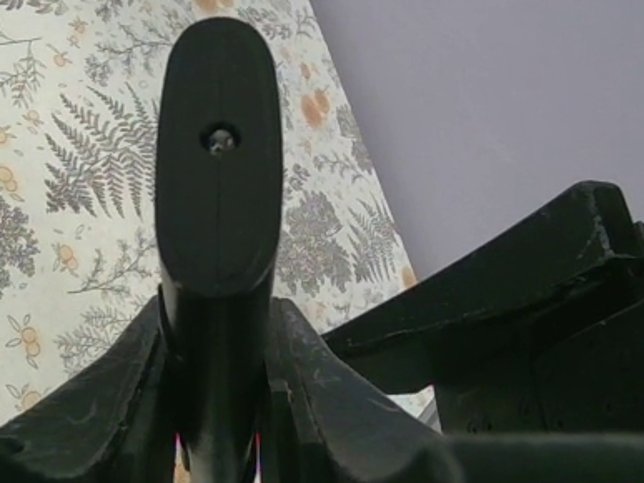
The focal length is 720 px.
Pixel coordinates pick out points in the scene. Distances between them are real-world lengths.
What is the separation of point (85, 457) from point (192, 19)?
61.4 cm

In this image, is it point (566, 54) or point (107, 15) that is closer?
point (107, 15)

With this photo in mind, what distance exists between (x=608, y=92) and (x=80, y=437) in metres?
0.80

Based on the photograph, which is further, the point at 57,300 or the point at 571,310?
the point at 57,300

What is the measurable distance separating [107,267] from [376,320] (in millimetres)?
293

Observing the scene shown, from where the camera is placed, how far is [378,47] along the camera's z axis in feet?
2.88

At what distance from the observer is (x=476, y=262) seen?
0.627 ft

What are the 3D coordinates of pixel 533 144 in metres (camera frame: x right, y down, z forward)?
(0.233, -0.109, 0.828)

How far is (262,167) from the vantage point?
8.2 centimetres

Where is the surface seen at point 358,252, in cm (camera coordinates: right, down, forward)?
(3.6, 1.1, 77.8)

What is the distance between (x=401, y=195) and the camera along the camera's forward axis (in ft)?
2.96

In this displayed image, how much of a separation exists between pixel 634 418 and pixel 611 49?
27.22 inches

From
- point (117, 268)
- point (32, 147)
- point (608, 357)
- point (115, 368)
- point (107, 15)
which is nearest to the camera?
point (115, 368)

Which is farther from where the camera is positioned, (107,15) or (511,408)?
(107,15)

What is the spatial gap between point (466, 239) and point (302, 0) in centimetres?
34.7

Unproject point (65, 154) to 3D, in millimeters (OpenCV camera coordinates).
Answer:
(-166, -57, 447)

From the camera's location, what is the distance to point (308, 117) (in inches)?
30.35

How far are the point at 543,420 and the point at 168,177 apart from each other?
148mm

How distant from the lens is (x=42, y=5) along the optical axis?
18.43 inches

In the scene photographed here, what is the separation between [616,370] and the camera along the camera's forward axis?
17.6 cm

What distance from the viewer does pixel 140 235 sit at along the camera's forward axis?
19.09 inches

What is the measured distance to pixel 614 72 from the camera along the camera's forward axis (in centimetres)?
78.1

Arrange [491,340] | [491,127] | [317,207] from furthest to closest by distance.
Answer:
[491,127], [317,207], [491,340]
